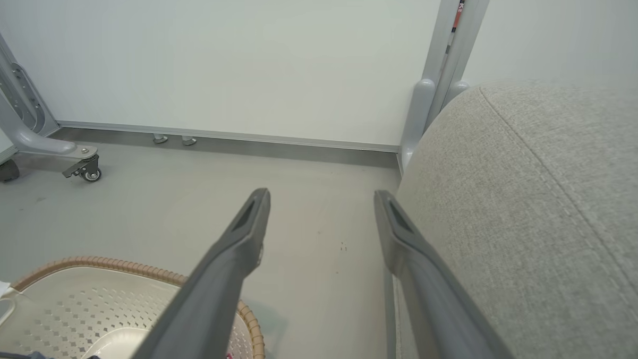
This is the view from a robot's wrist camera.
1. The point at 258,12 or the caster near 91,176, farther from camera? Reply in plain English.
Between the caster near 91,176 and the point at 258,12, the one that lies farther from the camera is the caster near 91,176.
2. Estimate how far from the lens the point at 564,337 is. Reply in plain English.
Seen from the camera, the point at 564,337 lies at a depth of 99 millimeters.
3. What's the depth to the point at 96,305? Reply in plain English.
Seen from the camera, the point at 96,305 lies at a depth of 301 millimeters.
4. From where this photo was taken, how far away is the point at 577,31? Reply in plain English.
Looking through the camera, the point at 577,31 is about 413 millimeters away.
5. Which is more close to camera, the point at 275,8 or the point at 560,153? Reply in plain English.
Of the point at 560,153 and the point at 275,8, the one nearer the lens is the point at 560,153.
